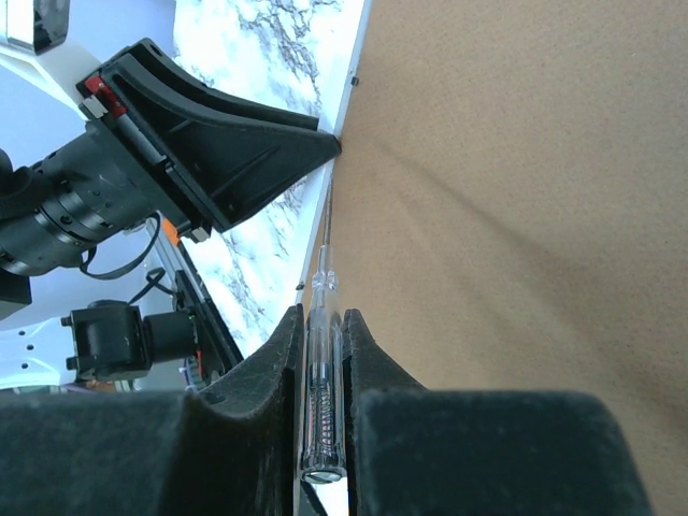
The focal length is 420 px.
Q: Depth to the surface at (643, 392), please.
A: About 14.7 centimeters.
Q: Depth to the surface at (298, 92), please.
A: About 32.4 centimeters.
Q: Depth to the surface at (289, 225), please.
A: About 35.0 centimeters.
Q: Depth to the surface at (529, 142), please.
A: About 16.7 centimeters.
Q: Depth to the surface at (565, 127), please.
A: About 15.6 centimeters.
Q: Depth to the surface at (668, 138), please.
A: About 13.0 centimeters.
